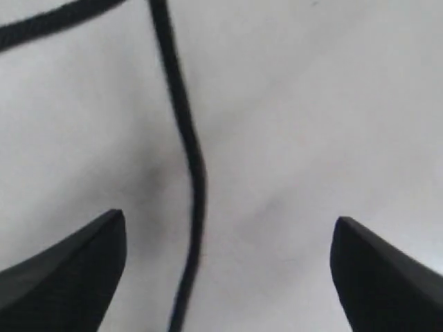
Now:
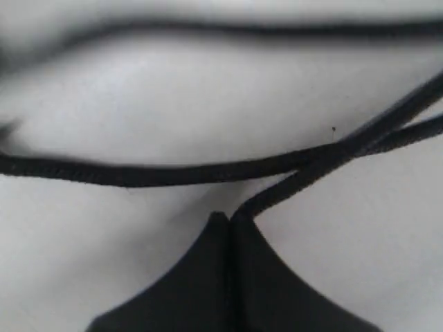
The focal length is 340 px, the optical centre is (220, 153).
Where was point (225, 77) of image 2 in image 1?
out of view
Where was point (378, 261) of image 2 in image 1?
out of view
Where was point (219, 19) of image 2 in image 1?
out of view
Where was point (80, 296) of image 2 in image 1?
out of view
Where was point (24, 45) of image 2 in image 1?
out of view
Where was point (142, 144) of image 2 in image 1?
out of view
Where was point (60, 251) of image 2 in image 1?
out of view
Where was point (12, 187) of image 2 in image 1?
out of view
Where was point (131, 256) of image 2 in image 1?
out of view
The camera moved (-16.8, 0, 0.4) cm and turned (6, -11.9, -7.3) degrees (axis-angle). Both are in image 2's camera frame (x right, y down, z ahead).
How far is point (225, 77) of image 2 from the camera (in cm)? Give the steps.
Match in image 1: out of view, so can't triangulate
Depth by eye ~ 12.2 cm
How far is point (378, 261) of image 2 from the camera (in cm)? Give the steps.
Match in image 1: out of view, so can't triangulate
Depth by eye ~ 14.0 cm
